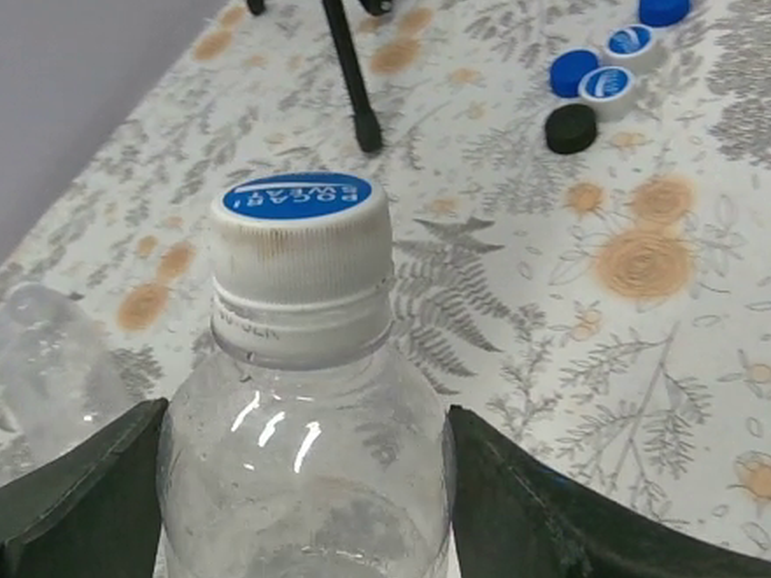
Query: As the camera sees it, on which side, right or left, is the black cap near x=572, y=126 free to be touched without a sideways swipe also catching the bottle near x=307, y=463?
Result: right
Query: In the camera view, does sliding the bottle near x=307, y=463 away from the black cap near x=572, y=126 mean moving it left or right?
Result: left
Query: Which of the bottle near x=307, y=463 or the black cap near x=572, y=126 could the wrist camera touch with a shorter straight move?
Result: the bottle
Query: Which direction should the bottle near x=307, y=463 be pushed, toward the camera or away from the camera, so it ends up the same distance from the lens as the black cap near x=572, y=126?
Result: away from the camera
